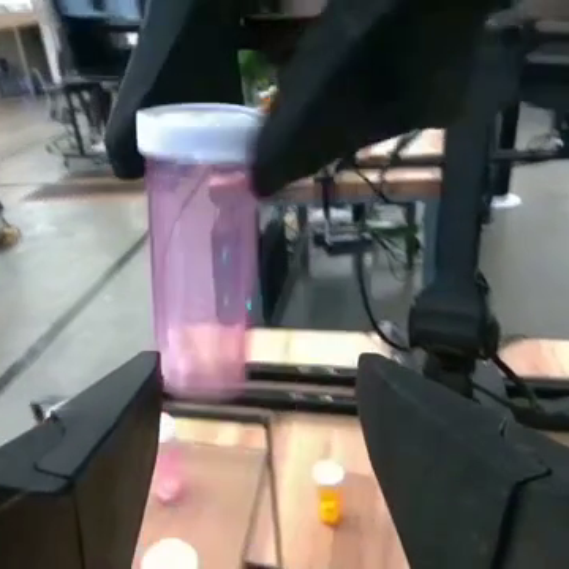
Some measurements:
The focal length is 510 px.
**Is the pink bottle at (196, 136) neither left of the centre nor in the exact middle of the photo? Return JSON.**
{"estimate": "no"}

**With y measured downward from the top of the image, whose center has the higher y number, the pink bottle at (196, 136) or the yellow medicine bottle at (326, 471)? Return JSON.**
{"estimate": "the yellow medicine bottle"}

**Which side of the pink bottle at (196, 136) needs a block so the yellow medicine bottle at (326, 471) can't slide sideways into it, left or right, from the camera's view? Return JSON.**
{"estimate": "right"}

